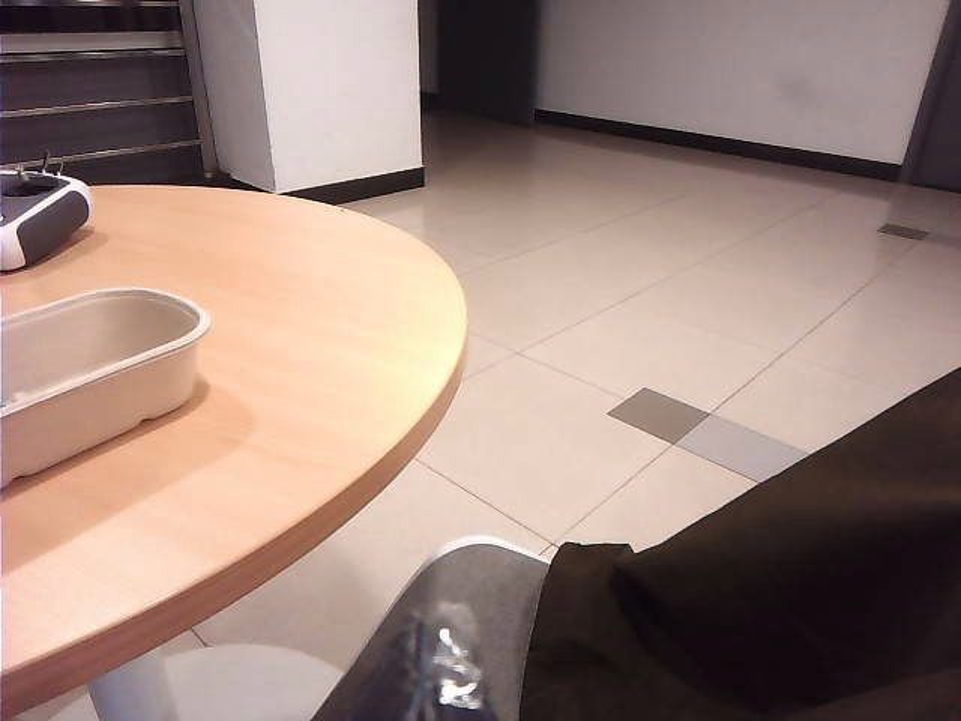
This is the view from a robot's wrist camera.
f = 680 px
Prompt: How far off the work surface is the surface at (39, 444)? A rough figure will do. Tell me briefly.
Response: The surface at (39, 444) is 2 centimetres above the work surface.

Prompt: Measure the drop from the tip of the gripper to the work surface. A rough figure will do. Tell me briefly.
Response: The tool tip's height over the work surface is 16 centimetres.

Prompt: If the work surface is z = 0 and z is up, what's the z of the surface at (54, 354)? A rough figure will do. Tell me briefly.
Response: Relative to the work surface, the height of the surface at (54, 354) is 2 centimetres.

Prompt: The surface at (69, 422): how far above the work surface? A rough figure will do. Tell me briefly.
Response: The surface at (69, 422) is 3 centimetres above the work surface.

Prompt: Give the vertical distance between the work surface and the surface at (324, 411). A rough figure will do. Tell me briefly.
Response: Relative to the work surface, the height of the surface at (324, 411) is 0 centimetres.

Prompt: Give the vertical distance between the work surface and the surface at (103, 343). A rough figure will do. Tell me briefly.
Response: Relative to the work surface, the height of the surface at (103, 343) is 2 centimetres.

